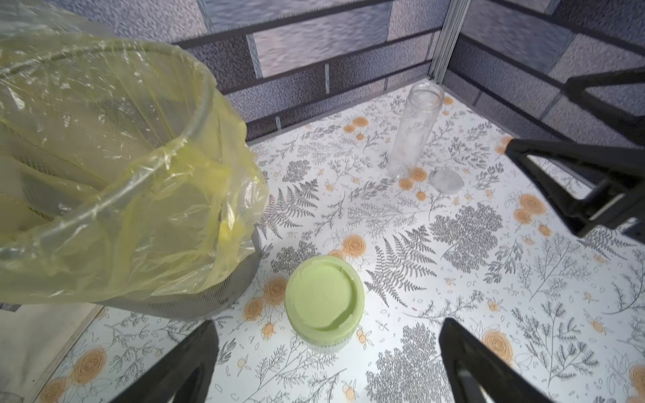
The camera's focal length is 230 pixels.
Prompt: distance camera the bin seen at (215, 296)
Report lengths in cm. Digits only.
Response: 30.6

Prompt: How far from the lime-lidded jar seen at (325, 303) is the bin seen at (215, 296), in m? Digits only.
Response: 0.171

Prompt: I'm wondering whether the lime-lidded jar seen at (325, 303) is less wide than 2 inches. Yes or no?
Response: no

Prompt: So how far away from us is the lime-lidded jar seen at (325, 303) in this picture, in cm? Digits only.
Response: 22.4

